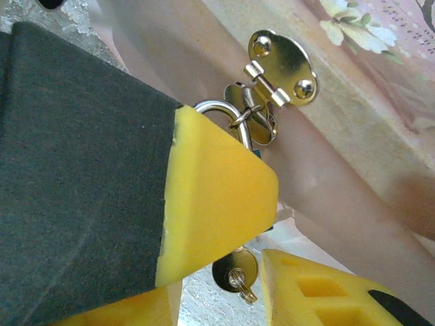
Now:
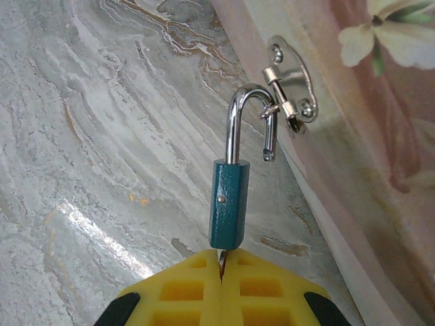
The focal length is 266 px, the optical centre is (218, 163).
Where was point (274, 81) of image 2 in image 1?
on the gripper
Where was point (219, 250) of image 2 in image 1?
on the gripper
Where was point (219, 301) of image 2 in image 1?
on the gripper
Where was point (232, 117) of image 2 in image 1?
moved
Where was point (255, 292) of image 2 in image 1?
on the gripper
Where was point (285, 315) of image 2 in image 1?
on the gripper
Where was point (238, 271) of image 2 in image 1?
on the gripper
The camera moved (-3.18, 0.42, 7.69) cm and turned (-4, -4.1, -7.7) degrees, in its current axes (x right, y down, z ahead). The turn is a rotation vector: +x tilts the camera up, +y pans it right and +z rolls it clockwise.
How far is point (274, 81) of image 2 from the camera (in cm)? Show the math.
Same point in image 1: it moves with the camera, so can't triangulate
Depth ≈ 8.2 cm
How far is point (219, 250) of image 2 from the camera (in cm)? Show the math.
Same point in image 1: it moves with the camera, so can't triangulate
Depth ≈ 8.7 cm
